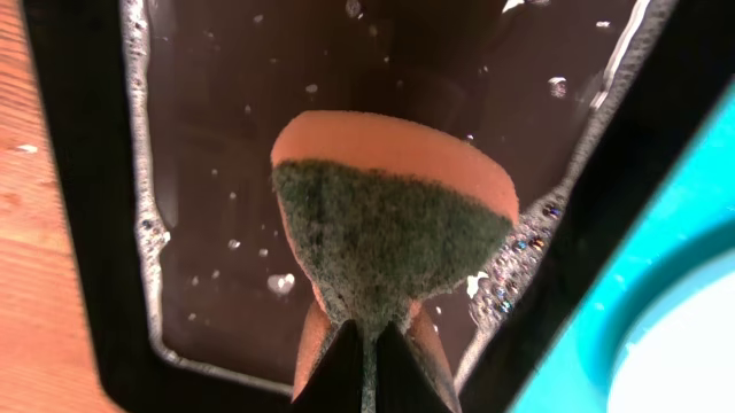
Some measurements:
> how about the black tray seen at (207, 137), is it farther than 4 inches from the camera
Yes
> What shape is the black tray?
The black tray looks rectangular with rounded corners.
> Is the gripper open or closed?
Closed on a sponge.
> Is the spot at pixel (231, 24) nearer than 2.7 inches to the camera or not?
No
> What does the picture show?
A gripper holds a bent orange and dark green sponge over a black tray with dark, bubbly liquid in it, with a wooden surface on the left and something bright blue and white on the right.
